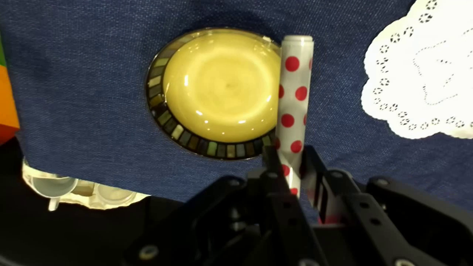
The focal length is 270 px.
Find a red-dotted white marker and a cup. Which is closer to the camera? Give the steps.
Red-dotted white marker: at (298, 44), depth ~ 13.8 cm
Cup: at (50, 187), depth ~ 63.5 cm
Compare the depths: 13.8 < 63.5
Answer: red-dotted white marker
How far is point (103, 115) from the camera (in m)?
0.419
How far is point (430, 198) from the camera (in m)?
0.108
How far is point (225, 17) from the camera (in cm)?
31.9
